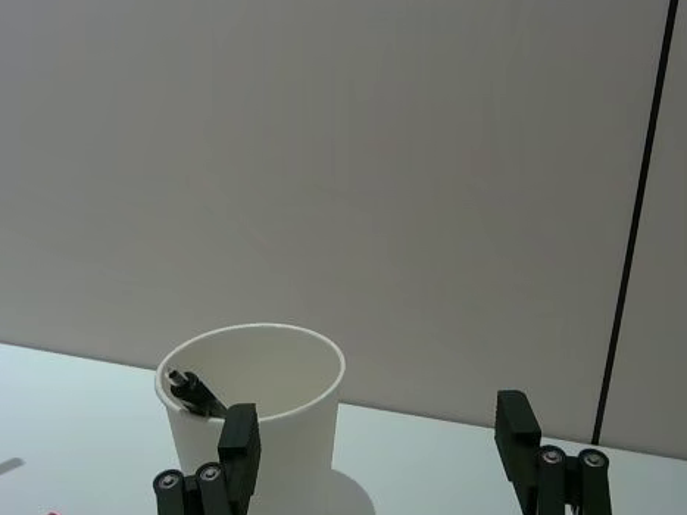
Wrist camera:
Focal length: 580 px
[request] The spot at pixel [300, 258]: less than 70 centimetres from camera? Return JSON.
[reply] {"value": true}
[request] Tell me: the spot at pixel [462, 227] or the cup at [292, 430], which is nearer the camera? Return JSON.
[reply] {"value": "cup at [292, 430]"}
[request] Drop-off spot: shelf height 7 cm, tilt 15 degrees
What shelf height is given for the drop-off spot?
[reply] 7 cm
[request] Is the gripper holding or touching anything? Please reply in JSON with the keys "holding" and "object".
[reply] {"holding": false, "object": null}
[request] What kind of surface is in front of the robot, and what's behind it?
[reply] There is a smooth white surface with a plain grey wall or panel behind it.
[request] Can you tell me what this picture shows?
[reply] A white cup with a dark, slim object inside stands on a pale surface in front of a grey panel, with two black gripper fingers in the foreground.
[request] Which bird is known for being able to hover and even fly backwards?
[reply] The hummingbird
